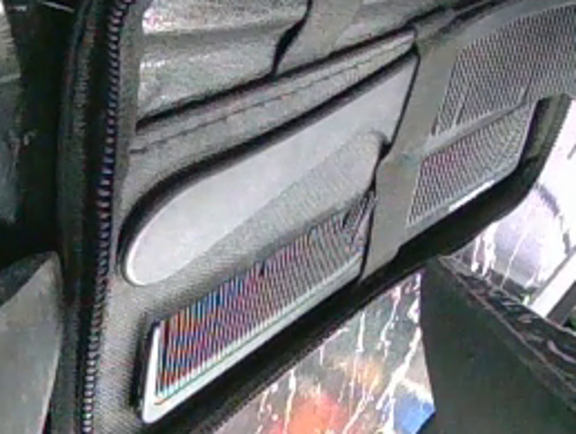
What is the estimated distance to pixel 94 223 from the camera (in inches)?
5.50

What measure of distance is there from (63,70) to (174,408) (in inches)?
3.32

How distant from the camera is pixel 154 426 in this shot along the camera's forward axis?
18.2 centimetres

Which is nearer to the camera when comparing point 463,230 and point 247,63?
point 247,63

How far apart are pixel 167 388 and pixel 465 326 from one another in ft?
0.257

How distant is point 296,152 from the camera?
0.583ft

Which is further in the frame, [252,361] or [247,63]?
[252,361]

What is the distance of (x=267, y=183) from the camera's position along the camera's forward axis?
0.573ft

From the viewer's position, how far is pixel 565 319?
0.565 metres

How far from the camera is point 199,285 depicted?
0.172 metres

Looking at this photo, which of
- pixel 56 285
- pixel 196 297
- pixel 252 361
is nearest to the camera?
pixel 56 285

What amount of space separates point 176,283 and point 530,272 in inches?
13.52

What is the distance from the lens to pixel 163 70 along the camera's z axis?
13.4cm

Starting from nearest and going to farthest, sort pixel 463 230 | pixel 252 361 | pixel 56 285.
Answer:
pixel 56 285, pixel 252 361, pixel 463 230

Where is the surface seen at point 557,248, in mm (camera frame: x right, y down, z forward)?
(151, 17, 497)

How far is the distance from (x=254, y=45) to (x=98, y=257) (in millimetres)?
45

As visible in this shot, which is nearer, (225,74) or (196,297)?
(225,74)

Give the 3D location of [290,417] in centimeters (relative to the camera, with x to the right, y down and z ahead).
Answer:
(0.0, 6.5, 28.7)

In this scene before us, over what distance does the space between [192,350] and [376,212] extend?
0.070 m

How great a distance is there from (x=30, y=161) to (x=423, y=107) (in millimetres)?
113

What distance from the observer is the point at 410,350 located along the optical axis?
0.360 metres

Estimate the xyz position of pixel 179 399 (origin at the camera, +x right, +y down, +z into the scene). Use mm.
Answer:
(-23, 38, 184)

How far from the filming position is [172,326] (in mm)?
169
